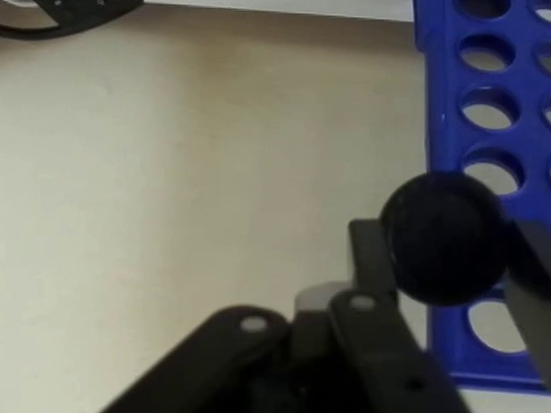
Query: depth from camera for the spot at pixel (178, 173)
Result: About 42.3 cm from the camera.
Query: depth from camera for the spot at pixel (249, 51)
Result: About 47.6 cm from the camera.
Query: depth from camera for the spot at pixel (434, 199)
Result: About 16.7 cm from the camera.
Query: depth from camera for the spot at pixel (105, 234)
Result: About 40.2 cm from the camera.
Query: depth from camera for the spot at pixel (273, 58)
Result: About 47.2 cm from the camera.
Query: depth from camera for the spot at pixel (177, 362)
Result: About 11.0 cm from the camera.
